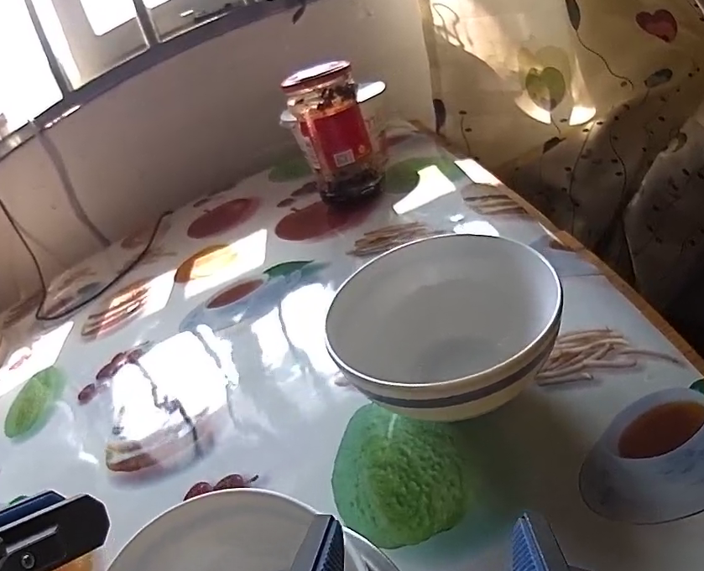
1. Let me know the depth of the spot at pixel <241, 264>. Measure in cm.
About 47.4 cm.
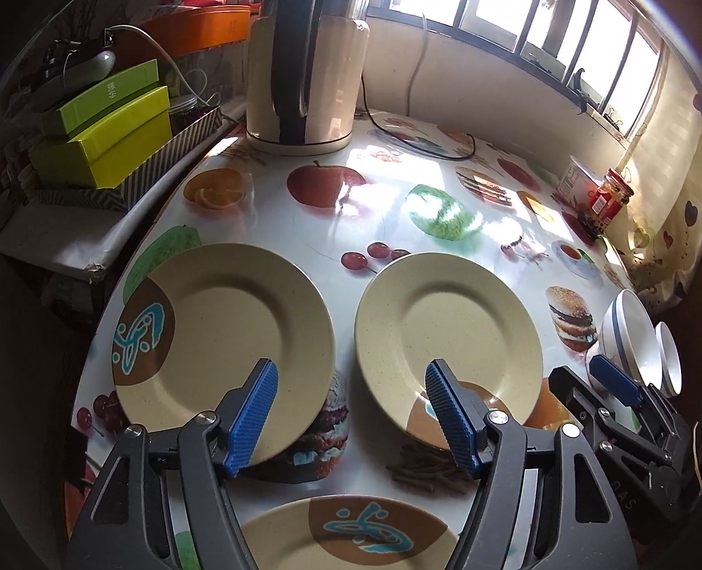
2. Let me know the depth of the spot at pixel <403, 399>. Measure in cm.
About 14.4 cm.
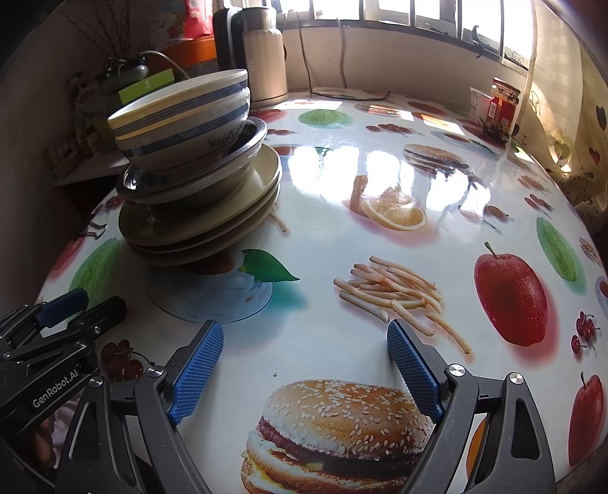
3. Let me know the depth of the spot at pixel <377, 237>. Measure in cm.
About 16.1 cm.
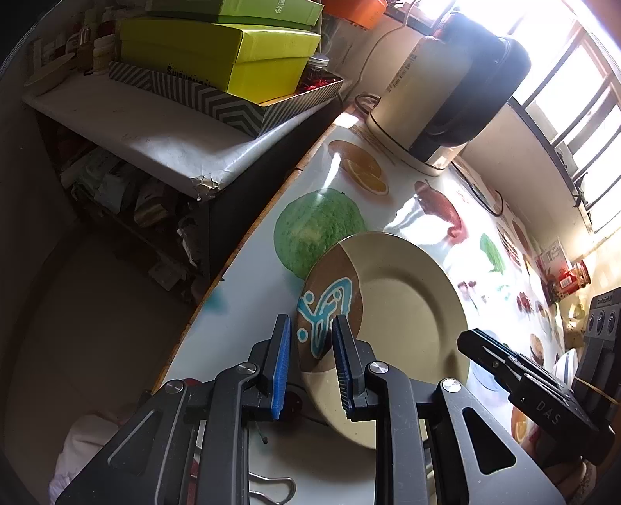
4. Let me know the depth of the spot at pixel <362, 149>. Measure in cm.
About 26.2 cm.
